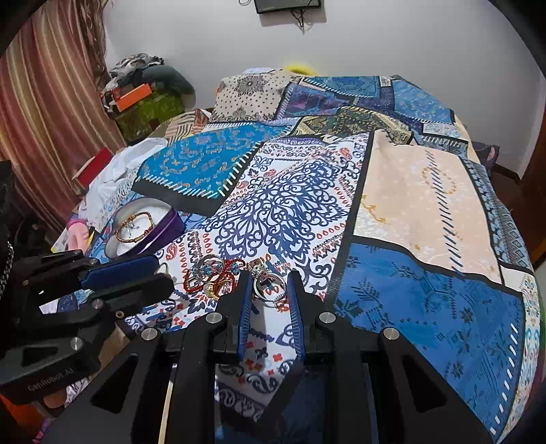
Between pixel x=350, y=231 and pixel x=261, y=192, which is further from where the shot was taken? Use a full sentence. Comparing pixel x=261, y=192 with pixel x=350, y=231, the object at greater depth is pixel x=261, y=192.
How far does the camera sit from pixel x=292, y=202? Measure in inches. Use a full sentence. The z-distance from the camera to pixel x=292, y=202 is 6.7 inches.
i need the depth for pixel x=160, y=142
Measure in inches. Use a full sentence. The distance between the camera and pixel x=160, y=142 comes out to 35.6 inches.
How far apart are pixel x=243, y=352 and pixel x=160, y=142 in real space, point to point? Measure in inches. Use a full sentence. Going straight from pixel x=243, y=352 to pixel x=160, y=142 covers 42.9 inches.
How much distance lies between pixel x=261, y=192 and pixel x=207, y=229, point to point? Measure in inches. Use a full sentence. Between pixel x=261, y=192 and pixel x=207, y=229, the distance is 2.3 inches.
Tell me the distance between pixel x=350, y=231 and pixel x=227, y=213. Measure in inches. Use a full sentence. From pixel x=350, y=231 to pixel x=227, y=213 it is 4.1 inches.
